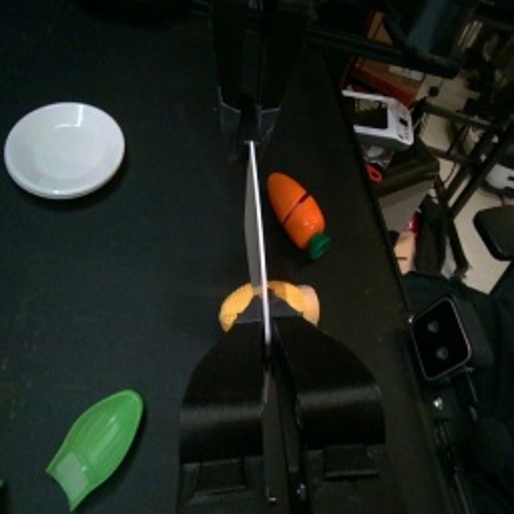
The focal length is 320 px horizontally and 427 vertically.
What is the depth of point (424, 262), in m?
1.326
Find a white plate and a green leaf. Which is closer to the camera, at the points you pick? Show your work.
White plate: pixel (65, 149), depth ≈ 30.7 cm
Green leaf: pixel (97, 442), depth ≈ 19.4 cm
Compare the depths: 19.4 < 30.7
Closer to the camera: green leaf
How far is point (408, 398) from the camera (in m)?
0.270
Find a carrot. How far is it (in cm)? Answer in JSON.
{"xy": [300, 211], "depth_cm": 30.2}
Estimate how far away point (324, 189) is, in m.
0.375
